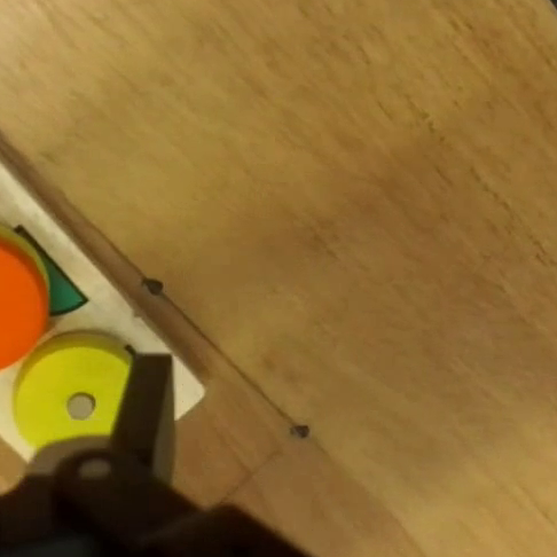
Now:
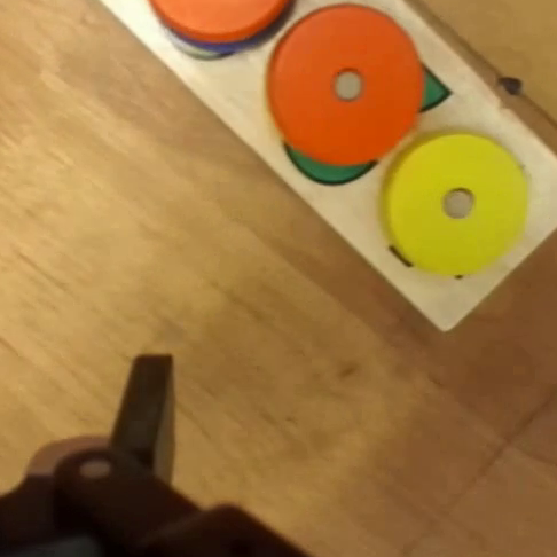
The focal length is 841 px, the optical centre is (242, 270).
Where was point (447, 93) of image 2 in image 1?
[84, 300]
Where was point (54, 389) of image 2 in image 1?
out of view
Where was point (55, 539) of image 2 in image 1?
on the gripper
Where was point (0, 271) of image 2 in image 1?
out of view
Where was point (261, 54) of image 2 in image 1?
out of view
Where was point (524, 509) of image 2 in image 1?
out of view
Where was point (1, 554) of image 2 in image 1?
on the gripper
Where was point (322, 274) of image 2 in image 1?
out of view
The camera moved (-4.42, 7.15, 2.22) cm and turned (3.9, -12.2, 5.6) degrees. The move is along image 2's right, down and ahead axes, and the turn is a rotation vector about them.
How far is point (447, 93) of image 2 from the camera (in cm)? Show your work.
Same point in image 1: (84, 300)
Lens distortion: small
Without the rotation = (84, 300) rotated by (-3.9, 12.2, -5.6) degrees = (271, 363)
Disparity in y = 363 - 93 = 270 px
Pixels from centre = 363 - 270 = 93 px
Depth = (focal length * move down - pixels from centre * move ahead) / disparity = (841 * 7.15 - 93 * 2.22) / 270 = (6013.15 - 206.46) / 270 = 5806.69 / 270 = 21.5 cm
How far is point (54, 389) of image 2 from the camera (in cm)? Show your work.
Same point in image 1: out of view, so can't triangulate
Depth by eye ~ 24.3 cm
